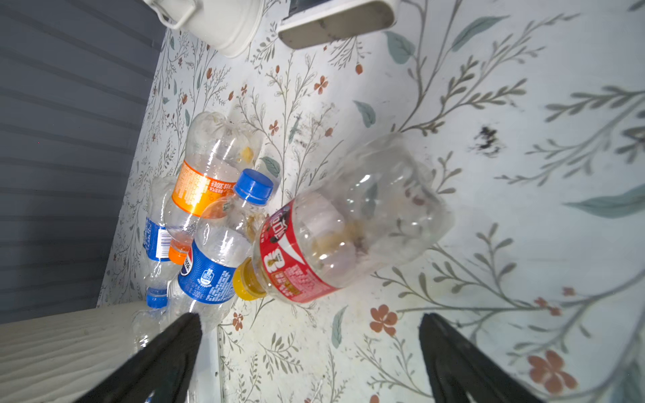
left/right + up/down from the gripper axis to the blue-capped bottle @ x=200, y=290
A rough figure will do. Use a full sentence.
It's 4 inches left and 3 inches down in the gripper's frame.
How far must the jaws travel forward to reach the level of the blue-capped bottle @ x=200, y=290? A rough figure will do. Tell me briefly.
Approx. 3 inches.
